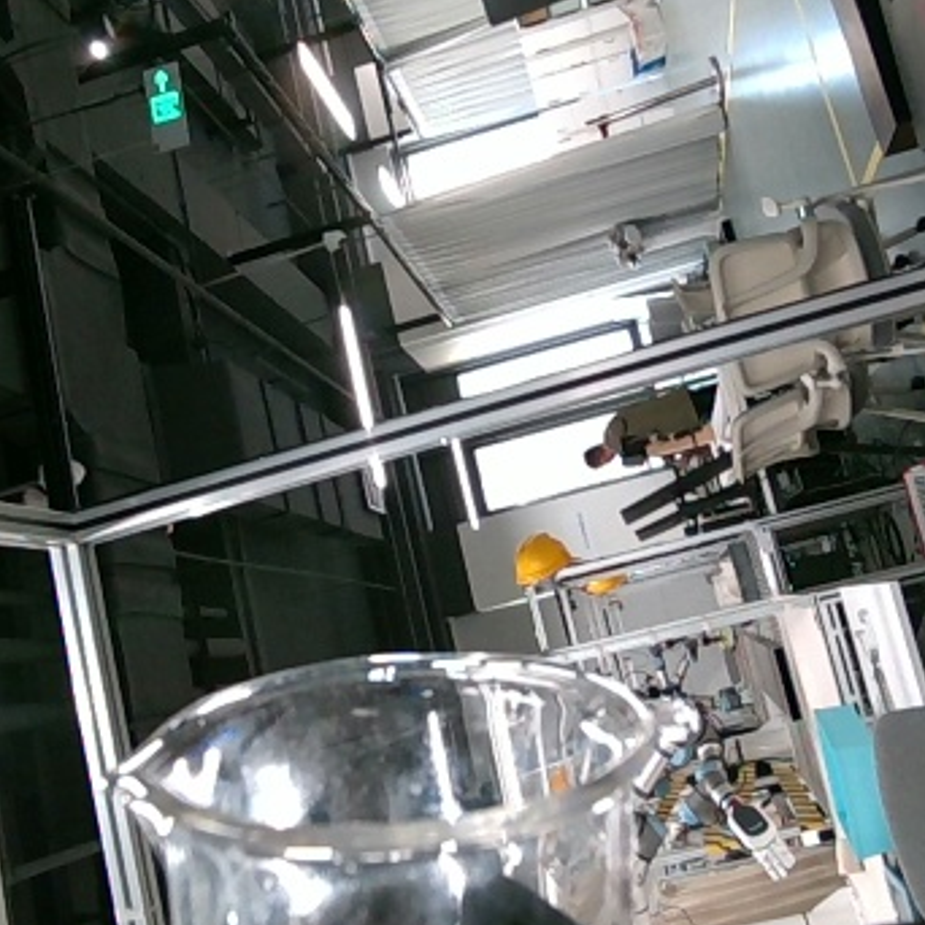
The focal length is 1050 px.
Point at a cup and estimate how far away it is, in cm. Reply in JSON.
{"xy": [396, 837], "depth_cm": 9.2}
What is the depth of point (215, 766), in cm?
12.0
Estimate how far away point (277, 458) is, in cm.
127.1
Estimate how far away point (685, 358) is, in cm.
122.5
